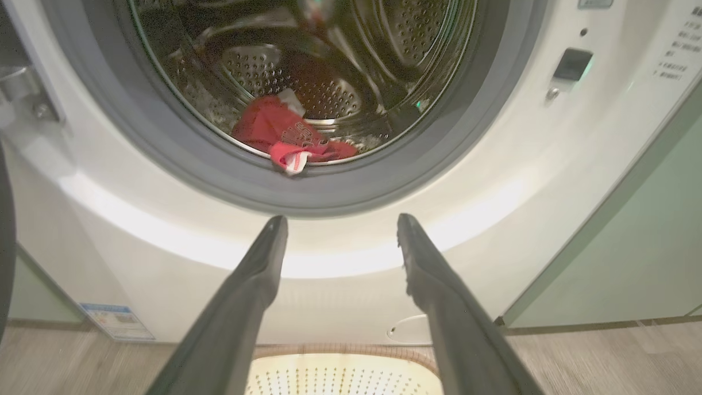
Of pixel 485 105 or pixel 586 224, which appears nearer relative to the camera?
pixel 485 105

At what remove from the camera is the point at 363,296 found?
0.372 m

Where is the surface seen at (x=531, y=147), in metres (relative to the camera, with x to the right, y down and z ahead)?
(0.160, -0.045, 0.246)

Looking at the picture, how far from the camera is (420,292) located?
8.3 cm

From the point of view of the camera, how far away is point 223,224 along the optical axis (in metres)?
0.298

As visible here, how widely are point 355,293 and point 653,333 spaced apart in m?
0.720

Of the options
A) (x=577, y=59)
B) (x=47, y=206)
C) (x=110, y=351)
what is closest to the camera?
(x=577, y=59)

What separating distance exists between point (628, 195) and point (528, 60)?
205mm

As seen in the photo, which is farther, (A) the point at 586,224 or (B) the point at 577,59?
(A) the point at 586,224

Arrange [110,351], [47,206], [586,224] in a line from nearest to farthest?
[47,206] → [586,224] → [110,351]

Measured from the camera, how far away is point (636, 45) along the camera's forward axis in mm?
181

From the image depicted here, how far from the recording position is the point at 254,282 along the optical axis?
0.078 m

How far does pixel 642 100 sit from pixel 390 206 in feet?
0.723

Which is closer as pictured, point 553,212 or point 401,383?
point 553,212

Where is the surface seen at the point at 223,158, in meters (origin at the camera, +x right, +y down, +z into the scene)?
(-0.129, -0.039, 0.284)

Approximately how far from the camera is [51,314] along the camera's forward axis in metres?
0.400

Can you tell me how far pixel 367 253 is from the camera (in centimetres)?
33.5

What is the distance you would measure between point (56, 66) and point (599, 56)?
1.275 ft

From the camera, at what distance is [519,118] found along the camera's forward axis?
229 mm

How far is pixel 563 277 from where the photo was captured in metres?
0.375

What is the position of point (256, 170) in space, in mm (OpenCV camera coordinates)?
(-102, -29, 302)

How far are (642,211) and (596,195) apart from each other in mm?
89

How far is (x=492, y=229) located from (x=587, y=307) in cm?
31.5
